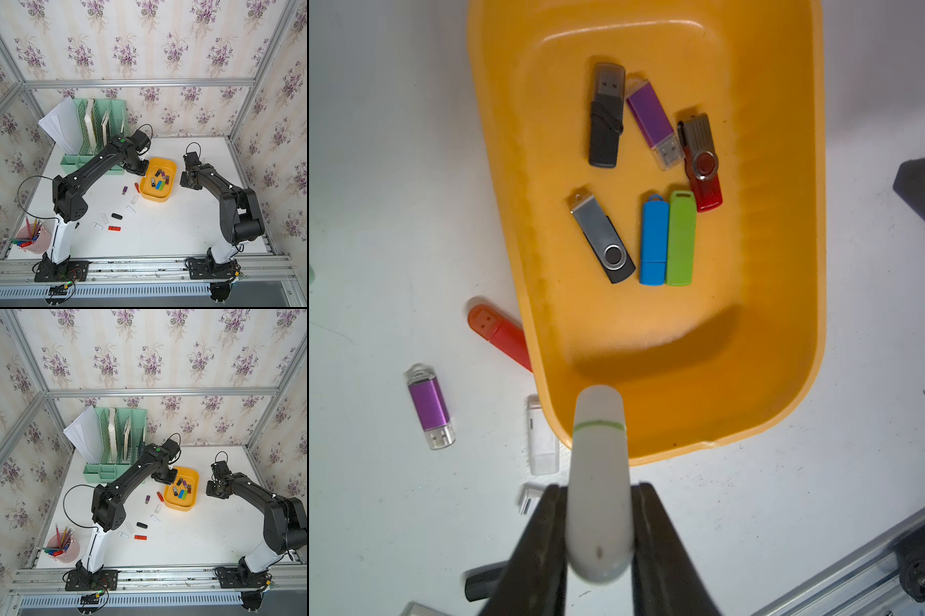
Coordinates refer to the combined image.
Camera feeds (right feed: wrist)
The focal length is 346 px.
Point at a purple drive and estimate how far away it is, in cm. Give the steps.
Location: (429, 404)
Endpoints: (416, 363), (444, 447)
Size in the image = √((444 − 416)² + (447 − 363)²) = 89 px
True size ≈ 5.7 cm
Depth = focal length × true size ÷ size in the image = 346 × 5.7 ÷ 89 = 22.2 cm
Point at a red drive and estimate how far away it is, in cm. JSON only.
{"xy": [499, 335], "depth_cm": 22.2}
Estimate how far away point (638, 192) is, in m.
0.224
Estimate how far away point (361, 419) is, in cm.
22.7
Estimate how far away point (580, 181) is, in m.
0.217
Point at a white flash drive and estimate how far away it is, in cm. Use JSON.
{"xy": [599, 448], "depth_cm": 9.3}
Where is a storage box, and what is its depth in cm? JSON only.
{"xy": [792, 298], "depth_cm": 21.2}
